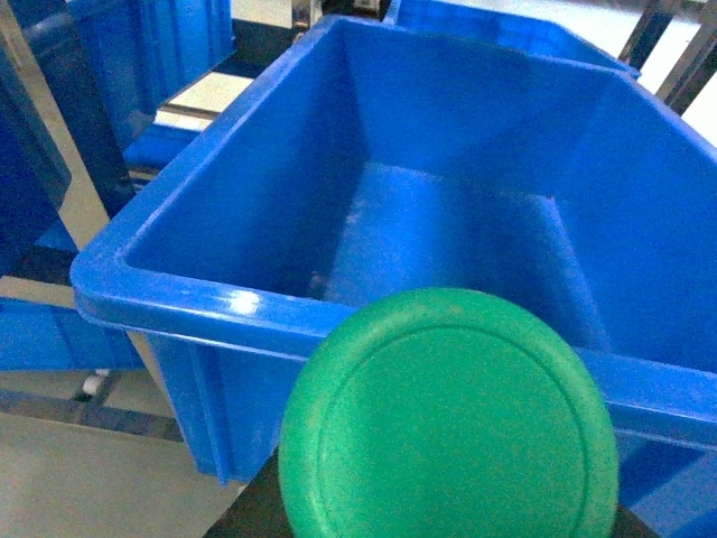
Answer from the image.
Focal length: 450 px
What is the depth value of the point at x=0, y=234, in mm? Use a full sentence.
The range from the camera to the point at x=0, y=234 is 352 mm.
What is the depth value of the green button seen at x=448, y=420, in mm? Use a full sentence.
The range from the camera to the green button seen at x=448, y=420 is 66 mm.
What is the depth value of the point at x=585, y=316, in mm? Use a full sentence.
The range from the camera to the point at x=585, y=316 is 451 mm.
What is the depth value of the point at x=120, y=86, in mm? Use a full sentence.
The range from the camera to the point at x=120, y=86 is 511 mm.
